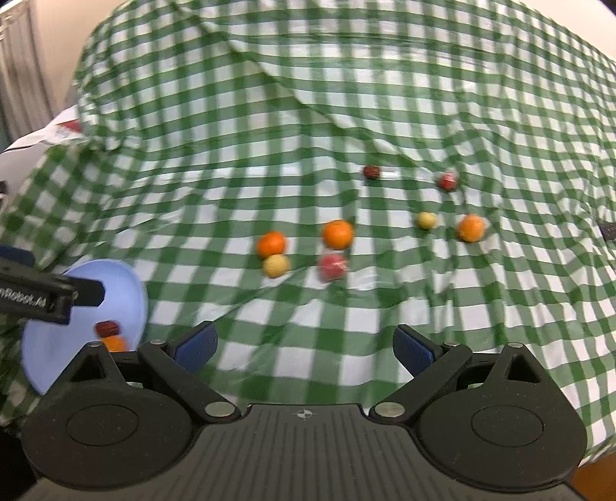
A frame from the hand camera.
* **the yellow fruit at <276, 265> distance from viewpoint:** 13 in
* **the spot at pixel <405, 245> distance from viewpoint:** 14 in
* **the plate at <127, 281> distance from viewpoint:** 12 in
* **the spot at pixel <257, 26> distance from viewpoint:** 17 in
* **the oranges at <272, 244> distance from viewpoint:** 13 in
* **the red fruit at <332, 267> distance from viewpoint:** 12 in
